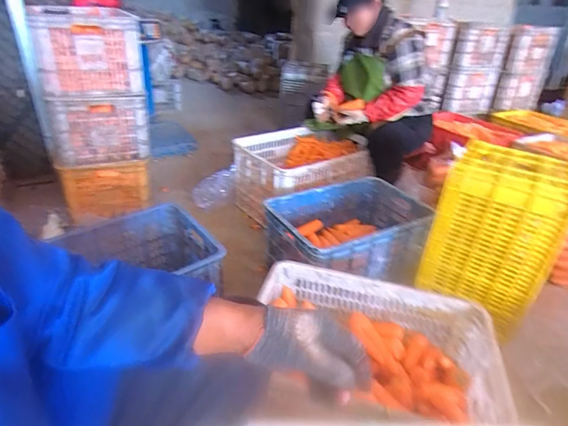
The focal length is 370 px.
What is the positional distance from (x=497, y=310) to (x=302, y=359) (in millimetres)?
941

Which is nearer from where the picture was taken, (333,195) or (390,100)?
(333,195)

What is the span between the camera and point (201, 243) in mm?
1181

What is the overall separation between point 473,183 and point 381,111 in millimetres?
805

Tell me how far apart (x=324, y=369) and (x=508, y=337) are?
0.953 meters

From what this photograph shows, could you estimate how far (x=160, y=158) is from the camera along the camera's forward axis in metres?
2.192

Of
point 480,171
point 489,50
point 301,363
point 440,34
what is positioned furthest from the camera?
point 489,50

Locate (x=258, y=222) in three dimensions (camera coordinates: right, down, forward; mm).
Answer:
(-115, 42, 1684)

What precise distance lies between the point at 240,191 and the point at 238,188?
18mm

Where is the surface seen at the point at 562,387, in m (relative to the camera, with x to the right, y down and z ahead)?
(0.786, 0.494, 1.057)

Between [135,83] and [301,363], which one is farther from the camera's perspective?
[135,83]

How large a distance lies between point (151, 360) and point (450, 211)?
0.915m

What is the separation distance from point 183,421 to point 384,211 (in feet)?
3.901

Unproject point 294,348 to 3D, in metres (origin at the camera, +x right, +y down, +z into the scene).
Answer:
(0.011, 0.141, 0.389)

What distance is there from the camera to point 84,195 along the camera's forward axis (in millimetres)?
1539

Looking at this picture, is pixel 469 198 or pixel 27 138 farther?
pixel 27 138

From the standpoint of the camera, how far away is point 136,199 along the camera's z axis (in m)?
1.664

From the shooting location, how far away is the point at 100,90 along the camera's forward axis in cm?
142.6

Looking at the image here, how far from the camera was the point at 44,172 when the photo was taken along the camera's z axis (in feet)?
6.330

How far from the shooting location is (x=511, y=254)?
102.2 cm

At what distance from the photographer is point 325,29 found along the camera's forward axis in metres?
2.107

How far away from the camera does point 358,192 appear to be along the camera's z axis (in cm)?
153.4

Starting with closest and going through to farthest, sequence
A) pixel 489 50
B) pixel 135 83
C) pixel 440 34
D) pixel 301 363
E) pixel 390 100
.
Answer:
1. pixel 301 363
2. pixel 135 83
3. pixel 390 100
4. pixel 440 34
5. pixel 489 50
